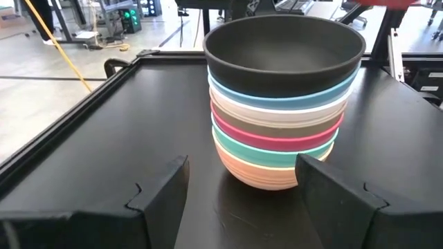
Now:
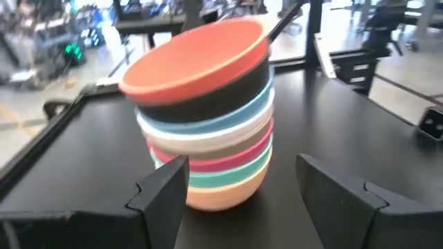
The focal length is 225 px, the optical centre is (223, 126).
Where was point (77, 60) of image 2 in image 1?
[133, 26]
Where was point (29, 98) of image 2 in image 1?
[89, 56]
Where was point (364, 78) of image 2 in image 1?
[437, 88]
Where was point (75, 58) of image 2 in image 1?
[132, 24]
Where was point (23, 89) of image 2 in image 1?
[85, 47]
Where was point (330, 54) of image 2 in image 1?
[402, 55]
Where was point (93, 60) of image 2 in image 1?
[147, 28]
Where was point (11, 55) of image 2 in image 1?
[79, 14]
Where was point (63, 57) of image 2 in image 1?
[121, 22]
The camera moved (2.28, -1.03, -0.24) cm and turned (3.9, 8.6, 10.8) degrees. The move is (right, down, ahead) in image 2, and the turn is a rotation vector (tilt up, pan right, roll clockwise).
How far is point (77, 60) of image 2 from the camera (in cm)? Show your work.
In image 1: (133, 26)
Lens distortion: small
Corrected for the turn = (133, 26) rotated by (-3.9, -8.6, -10.8) degrees = (77, 59)
Parallax in y = 59 - 60 = -1 px, too small to triangulate
Estimated depth ≈ 397.2 cm
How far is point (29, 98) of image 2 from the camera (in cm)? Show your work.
In image 1: (89, 56)
Lens distortion: small
Corrected for the turn = (89, 56) rotated by (-3.9, -8.6, -10.8) degrees = (30, 97)
Parallax in x = 30 - 29 = 1 px, too small to triangulate
Estimated depth ≈ 296.3 cm
